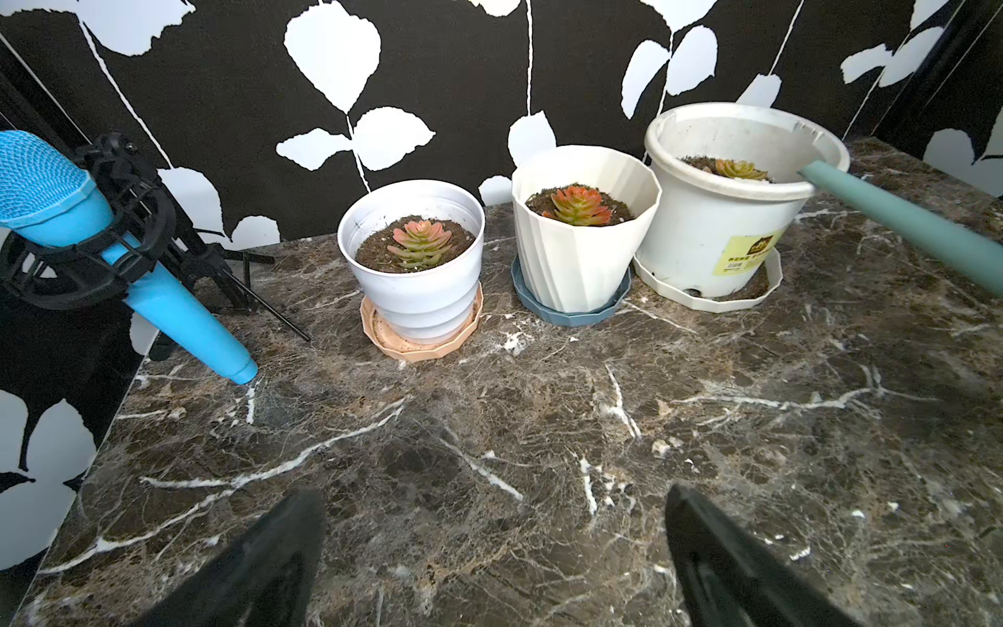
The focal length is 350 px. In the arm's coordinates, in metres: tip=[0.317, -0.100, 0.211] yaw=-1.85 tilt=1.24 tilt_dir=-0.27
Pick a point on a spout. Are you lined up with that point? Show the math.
Spout: at (896, 222)
Where the gripper would land if lowered vertically: (508, 602)
Gap right in the picture ≈ 0.273 m
Gap up in the picture ≈ 0.171 m
Picture right, in the arm's axes = (cos(yaw), sin(yaw)) = (cos(-1.85), sin(-1.85)) = (-0.276, -0.961)
Picture up, in the arm's axes = (-sin(yaw), cos(yaw)) = (0.961, -0.276)
Move = gap right × picture right + gap up × picture up = 0.273 × (-0.276, -0.961) + 0.171 × (0.961, -0.276) = (0.089, -0.310) m
New position = tip + move = (0.317, -0.100) + (0.089, -0.310) = (0.406, -0.410) m
Distance to move = √(0.089² + (-0.310)²) = 0.323 m
Lined up (within 0.02 m)? 0.323 ≥ 0.02, so no
